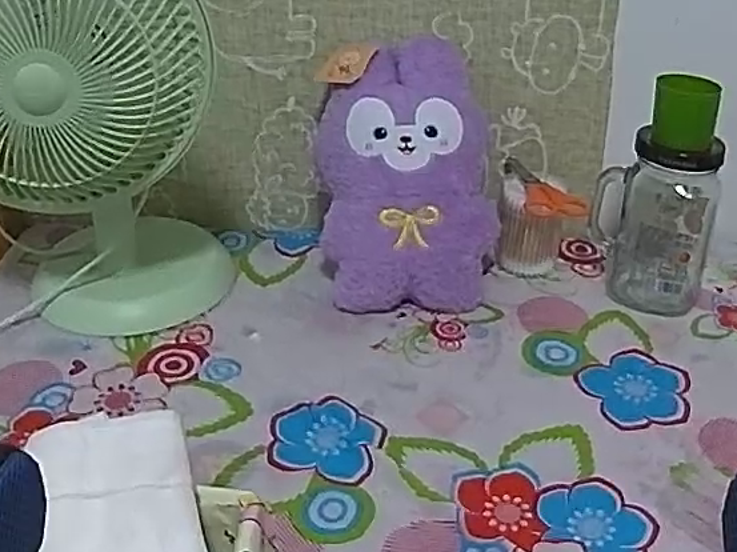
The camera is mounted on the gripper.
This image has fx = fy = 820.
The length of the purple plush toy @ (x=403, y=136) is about 212 mm.
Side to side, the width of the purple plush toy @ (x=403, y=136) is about 127 mm.
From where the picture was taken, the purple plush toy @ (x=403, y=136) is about 645 mm away.
